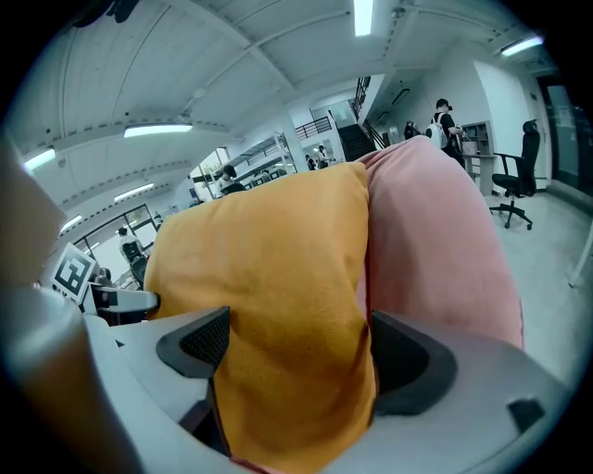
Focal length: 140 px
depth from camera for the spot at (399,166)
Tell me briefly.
141 mm, roughly.
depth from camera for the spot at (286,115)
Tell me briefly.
2341 mm, roughly.
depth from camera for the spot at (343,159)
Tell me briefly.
4116 mm, roughly.
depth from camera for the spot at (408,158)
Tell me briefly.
133 mm, roughly.
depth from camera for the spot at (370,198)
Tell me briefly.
173 mm, roughly.
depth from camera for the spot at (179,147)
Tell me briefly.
2413 mm, roughly.
